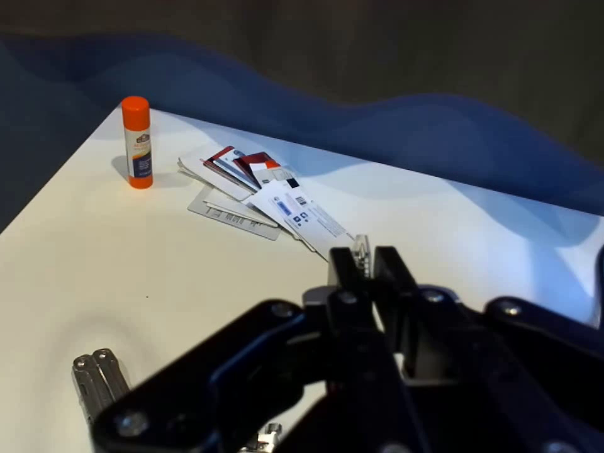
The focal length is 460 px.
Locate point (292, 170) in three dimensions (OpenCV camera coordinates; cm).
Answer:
(-1.2, -6.9, 56.5)

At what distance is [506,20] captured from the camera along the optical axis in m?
0.43

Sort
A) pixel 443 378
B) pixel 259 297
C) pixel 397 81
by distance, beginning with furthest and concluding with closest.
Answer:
pixel 397 81 > pixel 259 297 > pixel 443 378

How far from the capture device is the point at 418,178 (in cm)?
59.6

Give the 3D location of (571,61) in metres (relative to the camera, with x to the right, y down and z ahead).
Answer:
(0.242, -0.148, 0.429)

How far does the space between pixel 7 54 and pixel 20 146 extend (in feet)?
0.50

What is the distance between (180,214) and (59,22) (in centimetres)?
26.0

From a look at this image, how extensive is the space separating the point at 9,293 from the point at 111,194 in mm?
147

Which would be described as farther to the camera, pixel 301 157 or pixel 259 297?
pixel 301 157

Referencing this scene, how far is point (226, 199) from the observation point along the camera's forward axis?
51.2 cm

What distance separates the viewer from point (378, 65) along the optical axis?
48.6 cm

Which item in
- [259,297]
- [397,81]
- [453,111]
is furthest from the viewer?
[453,111]

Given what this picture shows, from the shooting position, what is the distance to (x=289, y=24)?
47.2 cm

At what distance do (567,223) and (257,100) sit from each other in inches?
16.15

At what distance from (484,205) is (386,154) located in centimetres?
13.5

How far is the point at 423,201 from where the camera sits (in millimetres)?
565

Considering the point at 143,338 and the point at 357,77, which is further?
the point at 357,77

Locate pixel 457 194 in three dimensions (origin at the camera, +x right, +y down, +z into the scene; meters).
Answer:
(0.193, -0.041, 0.588)

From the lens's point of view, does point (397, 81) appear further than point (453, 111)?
No

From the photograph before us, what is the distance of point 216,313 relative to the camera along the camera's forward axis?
0.42 metres

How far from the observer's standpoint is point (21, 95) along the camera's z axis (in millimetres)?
615

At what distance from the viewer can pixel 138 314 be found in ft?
1.32

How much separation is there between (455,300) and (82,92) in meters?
0.61
